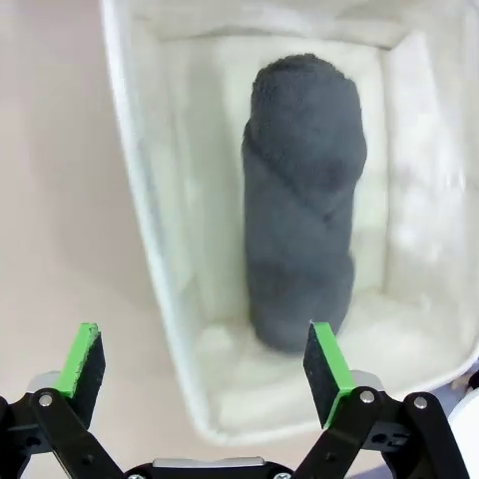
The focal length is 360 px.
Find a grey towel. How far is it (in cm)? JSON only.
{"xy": [303, 200], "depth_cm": 20.9}
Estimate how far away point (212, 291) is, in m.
0.302
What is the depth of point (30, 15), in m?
0.216
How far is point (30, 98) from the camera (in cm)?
24.0
